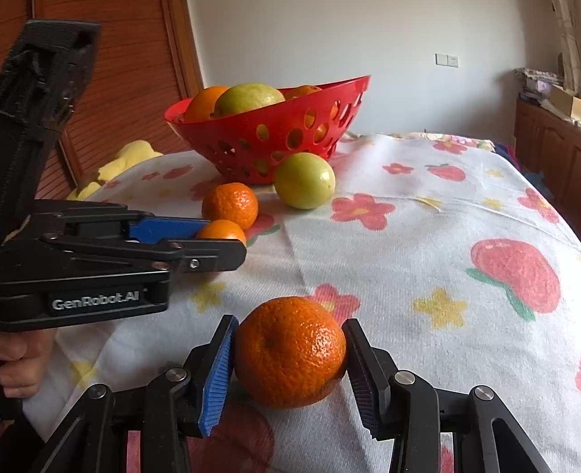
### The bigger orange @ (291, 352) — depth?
3.5 inches

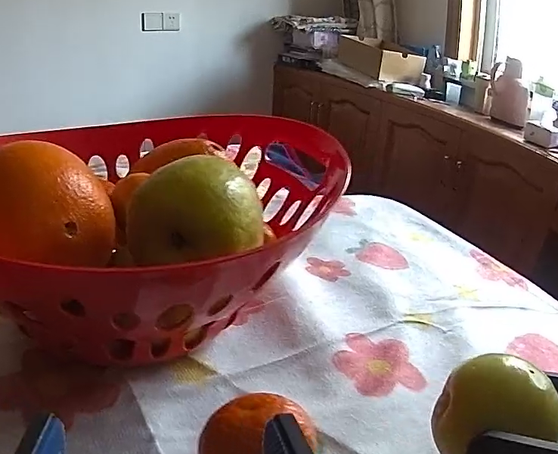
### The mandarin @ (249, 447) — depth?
5.8 inches

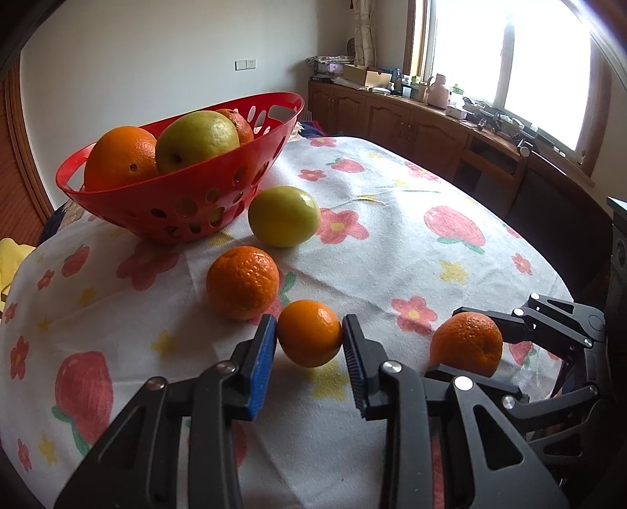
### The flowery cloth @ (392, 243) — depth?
8.1 inches

